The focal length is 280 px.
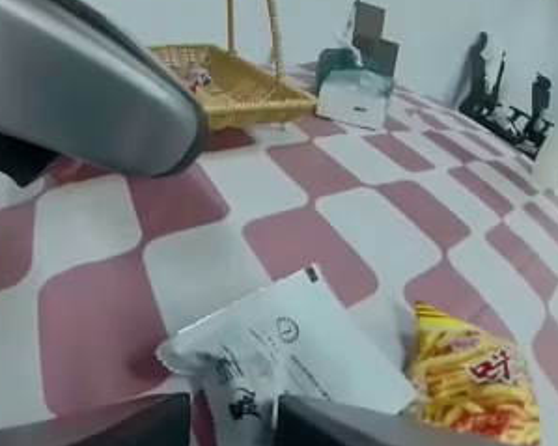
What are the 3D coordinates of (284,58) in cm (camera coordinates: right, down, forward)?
(4.0, -74.2, 119.7)

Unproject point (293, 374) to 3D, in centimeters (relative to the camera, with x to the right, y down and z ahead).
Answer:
(0.8, 6.5, 11.1)

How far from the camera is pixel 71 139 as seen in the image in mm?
52

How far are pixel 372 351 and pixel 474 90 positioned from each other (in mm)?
2823

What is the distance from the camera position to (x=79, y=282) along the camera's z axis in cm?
12.9

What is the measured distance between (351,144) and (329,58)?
0.144 metres

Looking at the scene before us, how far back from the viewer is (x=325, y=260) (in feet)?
0.579

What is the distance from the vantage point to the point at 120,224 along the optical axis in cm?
16.7

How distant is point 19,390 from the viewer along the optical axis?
0.261 ft

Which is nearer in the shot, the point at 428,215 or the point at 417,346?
the point at 417,346

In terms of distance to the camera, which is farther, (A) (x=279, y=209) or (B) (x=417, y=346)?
(A) (x=279, y=209)

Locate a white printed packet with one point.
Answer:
(286, 357)

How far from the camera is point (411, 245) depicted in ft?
0.668

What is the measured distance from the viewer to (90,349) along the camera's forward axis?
0.104 metres

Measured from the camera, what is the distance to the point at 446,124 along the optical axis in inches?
19.21

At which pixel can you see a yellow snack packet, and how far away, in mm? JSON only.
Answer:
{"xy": [476, 381], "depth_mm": 99}

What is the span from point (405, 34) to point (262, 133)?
1.780m

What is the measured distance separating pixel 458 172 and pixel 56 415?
426 mm

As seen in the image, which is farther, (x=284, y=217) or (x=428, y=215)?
(x=428, y=215)
